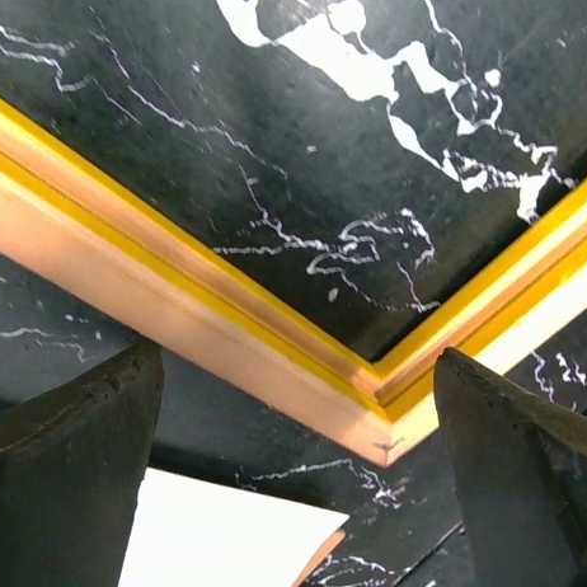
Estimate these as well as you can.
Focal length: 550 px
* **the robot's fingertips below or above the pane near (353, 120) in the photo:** below
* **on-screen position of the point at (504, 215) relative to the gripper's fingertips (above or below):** above
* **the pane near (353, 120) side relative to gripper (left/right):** right
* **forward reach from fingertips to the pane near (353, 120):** 4 centimeters
